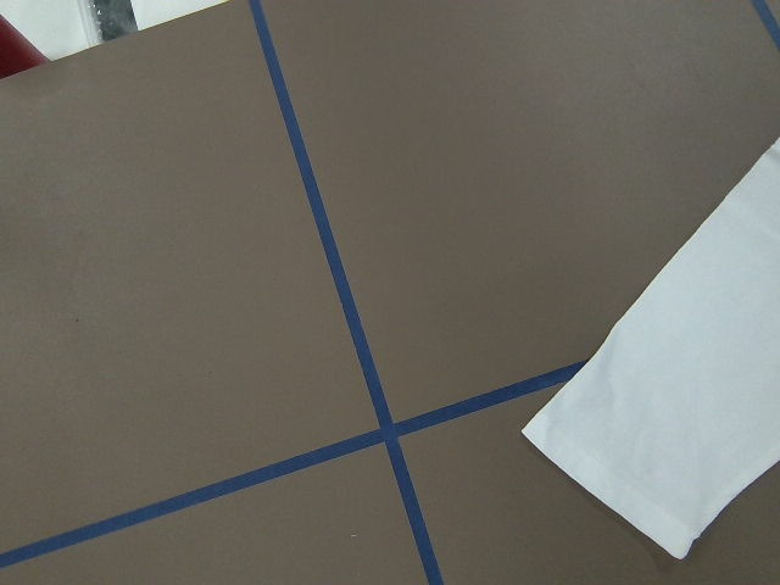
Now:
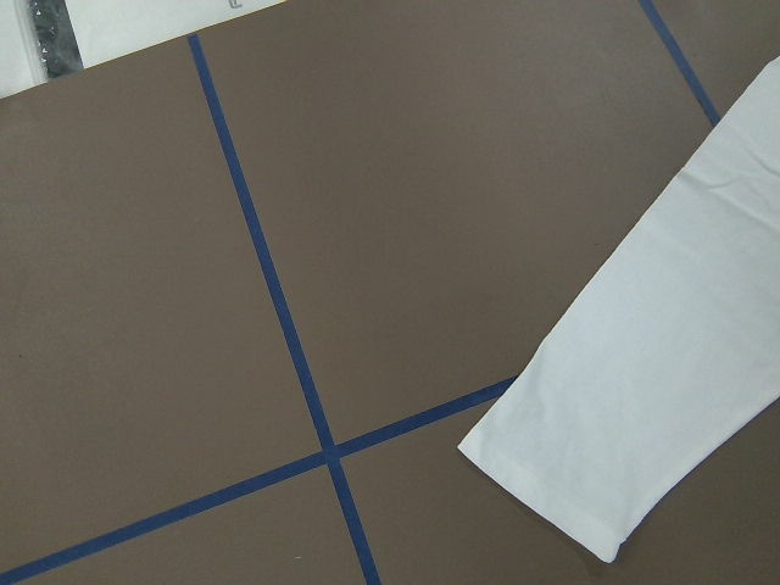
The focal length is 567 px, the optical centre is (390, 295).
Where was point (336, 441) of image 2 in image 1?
[395, 420]
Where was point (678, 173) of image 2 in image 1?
[767, 151]
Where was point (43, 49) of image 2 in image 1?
[98, 11]
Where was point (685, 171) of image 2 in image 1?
[775, 149]
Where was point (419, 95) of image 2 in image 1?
[489, 61]
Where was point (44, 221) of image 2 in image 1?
[101, 184]
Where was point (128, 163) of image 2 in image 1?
[186, 127]
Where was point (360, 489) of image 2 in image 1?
[418, 470]
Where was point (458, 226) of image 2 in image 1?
[528, 200]
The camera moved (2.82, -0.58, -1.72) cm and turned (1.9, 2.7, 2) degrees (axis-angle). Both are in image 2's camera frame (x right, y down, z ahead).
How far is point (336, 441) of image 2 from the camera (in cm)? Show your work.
Same point in image 1: (395, 420)
Lens distortion: small
With the camera's turn undone = (395, 420) rotated by (-1.9, -2.7, -2) degrees = (373, 440)
Disparity in x = 373 − 336 = 37 px
Pixels from centre = 373 − 390 = -17 px
Depth = (focal length × move right − pixels from centre × move ahead) ÷ disparity = (567 × 2.82 − (-17) × (-1.72)) ÷ 37 = (1598.94 − 29.24) ÷ 37 = 1569.7 ÷ 37 = 42.4 cm
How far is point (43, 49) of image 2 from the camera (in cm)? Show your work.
Same point in image 1: (98, 11)
Lens distortion: small
With the camera's turn undone = (98, 11) rotated by (-1.9, -2.7, -2) degrees = (59, 38)
Disparity in x = 59 − 43 = 16 px
Pixels from centre = 59 − 390 = -331 px
Depth = (focal length × move right − pixels from centre × move ahead) ÷ disparity = (567 × 2.82 − (-331) × (-1.72)) ÷ 16 = (1598.94 − 569.32) ÷ 16 = 1029.62 ÷ 16 = 64.4 cm
